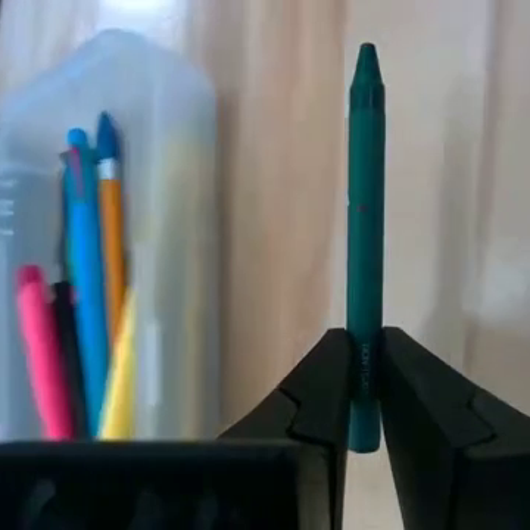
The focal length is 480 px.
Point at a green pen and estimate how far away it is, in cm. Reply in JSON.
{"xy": [368, 117], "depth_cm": 9.4}
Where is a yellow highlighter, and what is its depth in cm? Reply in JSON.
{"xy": [119, 395], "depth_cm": 15.8}
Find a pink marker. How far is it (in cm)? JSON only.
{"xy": [37, 324], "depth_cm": 19.8}
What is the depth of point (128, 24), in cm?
21.6
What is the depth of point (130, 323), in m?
0.158
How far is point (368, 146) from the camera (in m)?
0.094
